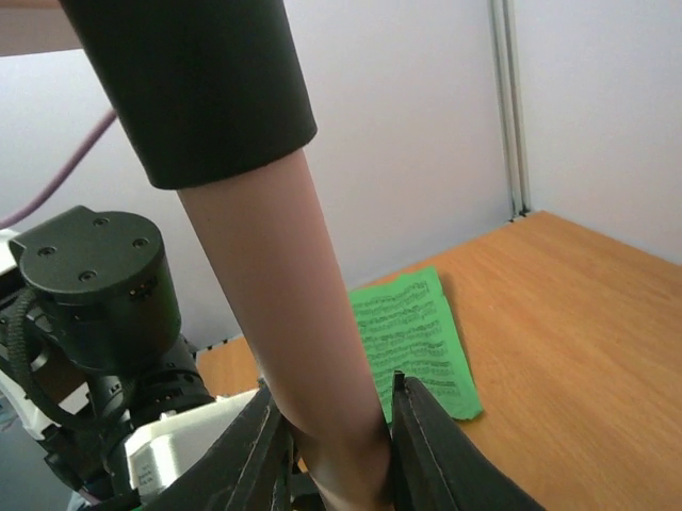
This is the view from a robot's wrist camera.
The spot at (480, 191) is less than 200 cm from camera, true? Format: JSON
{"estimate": true}

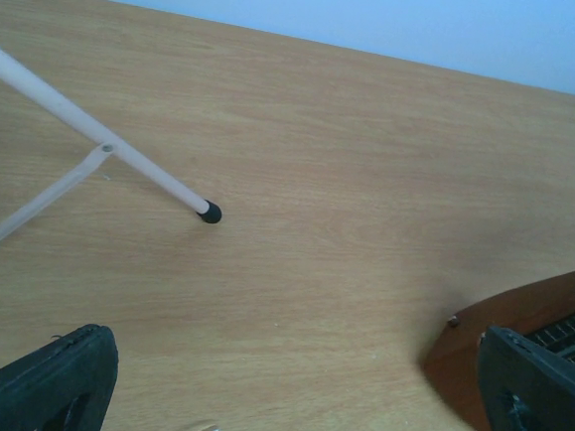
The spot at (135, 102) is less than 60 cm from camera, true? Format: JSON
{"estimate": true}

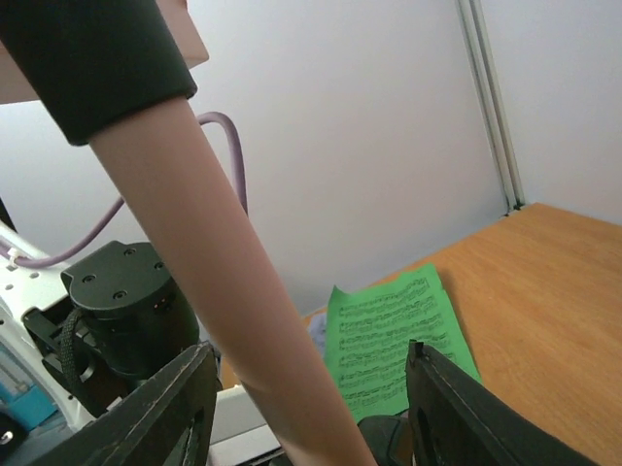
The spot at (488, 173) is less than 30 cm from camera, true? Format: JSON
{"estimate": false}

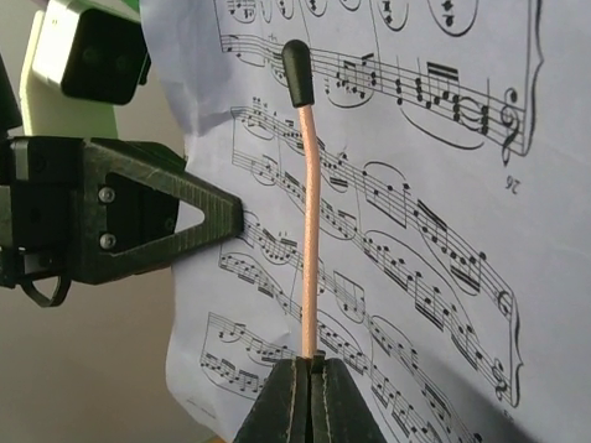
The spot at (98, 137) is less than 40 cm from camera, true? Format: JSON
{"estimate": true}

